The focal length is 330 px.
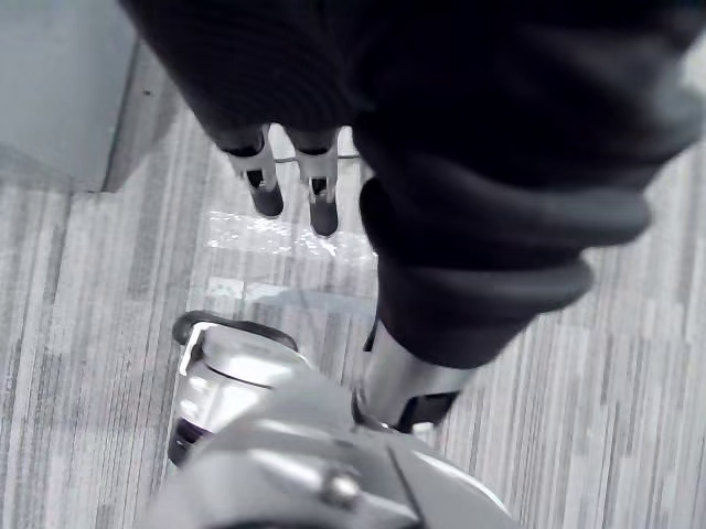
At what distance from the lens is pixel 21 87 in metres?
0.308

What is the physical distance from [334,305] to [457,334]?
51.4 centimetres

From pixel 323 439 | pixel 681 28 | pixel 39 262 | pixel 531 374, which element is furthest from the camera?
pixel 531 374

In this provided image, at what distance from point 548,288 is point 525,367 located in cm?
69.1

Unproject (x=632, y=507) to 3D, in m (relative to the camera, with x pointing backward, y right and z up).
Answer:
(-0.723, 0.593, -0.504)

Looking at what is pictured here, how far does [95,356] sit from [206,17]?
62.9 centimetres

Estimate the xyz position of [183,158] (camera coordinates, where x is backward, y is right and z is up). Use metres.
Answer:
(-0.530, -0.285, 0.190)

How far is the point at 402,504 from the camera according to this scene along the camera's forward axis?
13.6 centimetres

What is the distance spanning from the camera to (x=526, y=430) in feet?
2.192

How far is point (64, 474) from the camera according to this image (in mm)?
517

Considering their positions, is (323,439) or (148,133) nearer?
(323,439)

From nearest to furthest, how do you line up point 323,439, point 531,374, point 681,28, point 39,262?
1. point 681,28
2. point 323,439
3. point 39,262
4. point 531,374

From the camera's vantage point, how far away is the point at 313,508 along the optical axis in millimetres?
133

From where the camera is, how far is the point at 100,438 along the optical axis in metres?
0.523

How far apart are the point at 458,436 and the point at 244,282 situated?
49.2cm

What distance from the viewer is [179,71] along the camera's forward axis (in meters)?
0.065

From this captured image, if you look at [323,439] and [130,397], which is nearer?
[323,439]

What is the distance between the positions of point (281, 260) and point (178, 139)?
24.9 cm

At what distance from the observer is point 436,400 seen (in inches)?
3.82

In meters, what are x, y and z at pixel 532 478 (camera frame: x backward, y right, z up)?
(-0.675, 0.343, -0.407)

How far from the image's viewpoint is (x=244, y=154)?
110 mm

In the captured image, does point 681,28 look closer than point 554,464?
Yes

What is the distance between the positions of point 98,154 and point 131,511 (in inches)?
21.79
